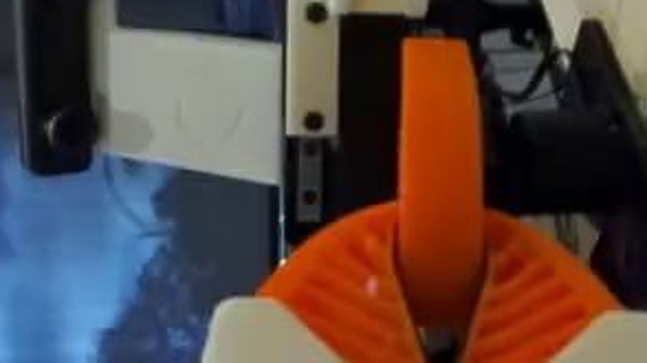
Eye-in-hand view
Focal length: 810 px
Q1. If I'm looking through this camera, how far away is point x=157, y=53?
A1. Roughly 34.5 centimetres.

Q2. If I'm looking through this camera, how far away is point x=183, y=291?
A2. Roughly 249.1 centimetres.

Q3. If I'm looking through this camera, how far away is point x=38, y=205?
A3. Roughly 263.2 centimetres.

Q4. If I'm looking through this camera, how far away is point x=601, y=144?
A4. Roughly 44.4 centimetres.

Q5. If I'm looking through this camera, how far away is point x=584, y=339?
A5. Roughly 15.0 centimetres.

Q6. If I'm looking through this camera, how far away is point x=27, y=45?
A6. Roughly 35.1 centimetres.

